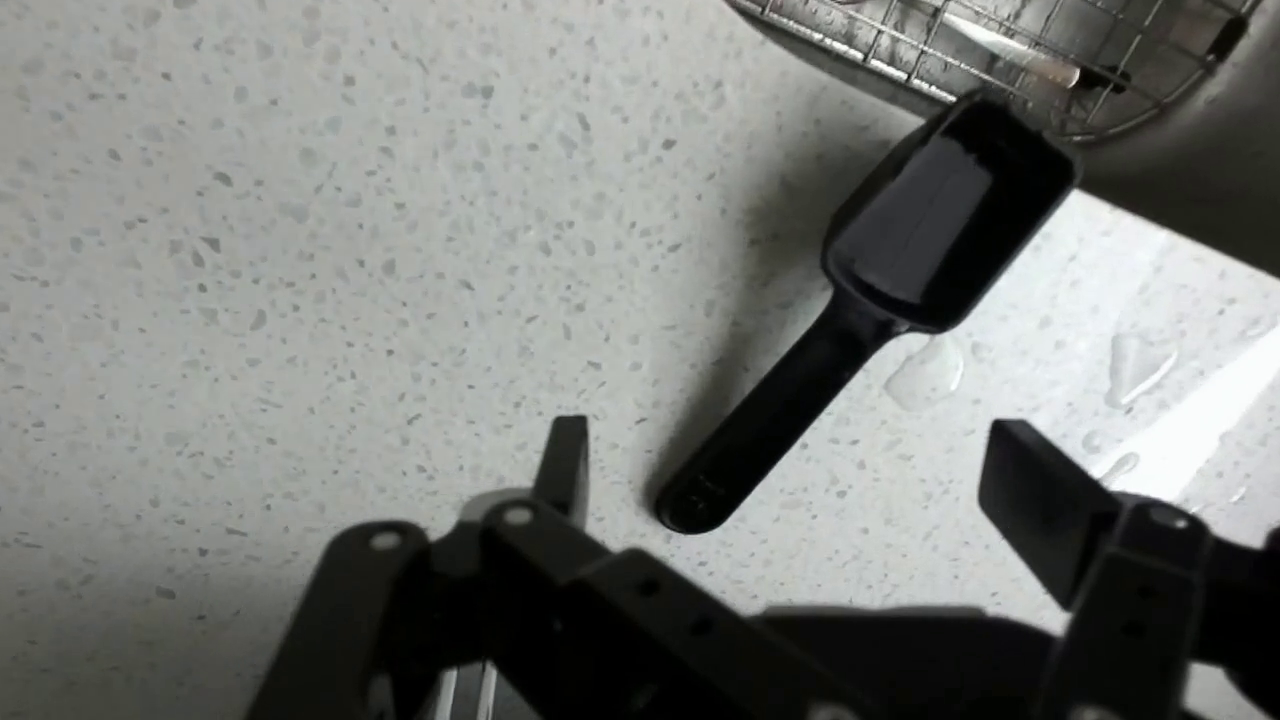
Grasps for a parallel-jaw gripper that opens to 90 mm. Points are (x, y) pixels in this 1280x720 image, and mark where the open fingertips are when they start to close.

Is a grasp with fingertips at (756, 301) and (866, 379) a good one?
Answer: Yes

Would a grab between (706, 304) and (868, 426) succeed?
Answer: Yes

